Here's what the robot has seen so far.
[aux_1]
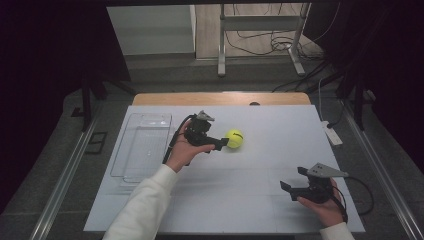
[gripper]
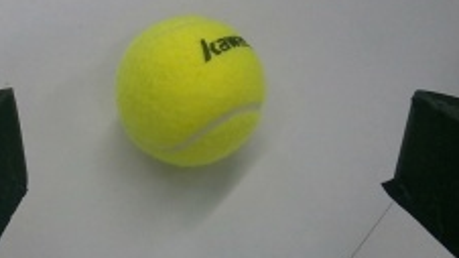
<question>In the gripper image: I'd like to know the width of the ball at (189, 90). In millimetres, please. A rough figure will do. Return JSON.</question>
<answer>{"value_mm": 62}</answer>
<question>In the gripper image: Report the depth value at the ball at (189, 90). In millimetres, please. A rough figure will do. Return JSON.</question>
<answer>{"value_mm": 167}</answer>
